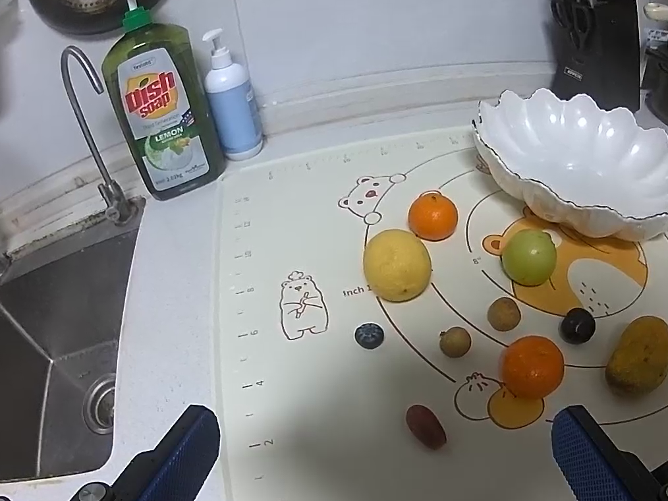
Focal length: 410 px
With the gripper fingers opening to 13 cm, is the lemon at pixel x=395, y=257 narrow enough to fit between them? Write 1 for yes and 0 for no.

1

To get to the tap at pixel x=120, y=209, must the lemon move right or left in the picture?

Left.

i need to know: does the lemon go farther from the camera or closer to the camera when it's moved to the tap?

Farther.

